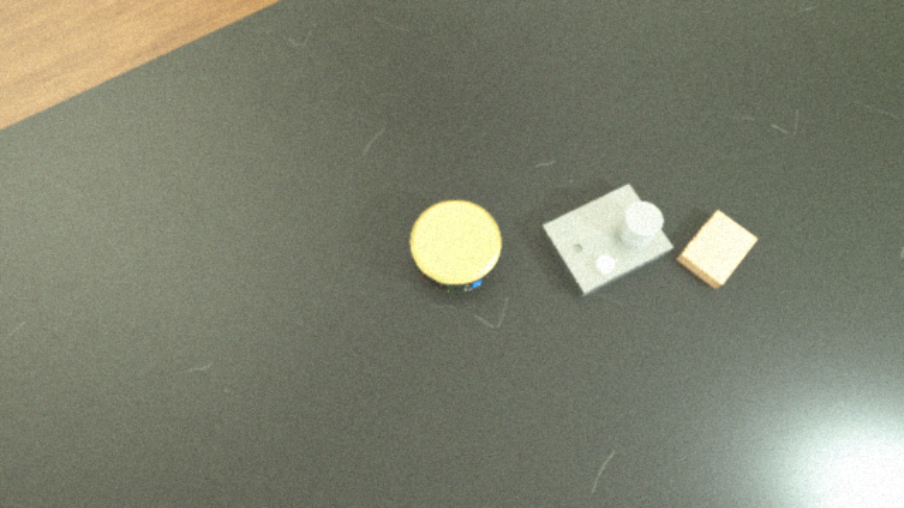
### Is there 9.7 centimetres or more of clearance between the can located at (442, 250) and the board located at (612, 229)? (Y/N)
N

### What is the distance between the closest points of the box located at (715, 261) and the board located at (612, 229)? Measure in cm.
1.1

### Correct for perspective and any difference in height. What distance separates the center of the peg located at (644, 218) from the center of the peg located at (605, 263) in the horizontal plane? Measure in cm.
5.1

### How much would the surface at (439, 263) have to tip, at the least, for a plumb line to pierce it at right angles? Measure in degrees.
0

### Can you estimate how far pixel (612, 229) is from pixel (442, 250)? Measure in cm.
16.9

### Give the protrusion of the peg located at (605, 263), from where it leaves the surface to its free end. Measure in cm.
0.7

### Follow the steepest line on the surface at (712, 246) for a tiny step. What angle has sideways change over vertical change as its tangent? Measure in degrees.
90

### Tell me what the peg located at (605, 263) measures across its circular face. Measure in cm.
1.5

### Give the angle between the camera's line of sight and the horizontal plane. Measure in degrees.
69

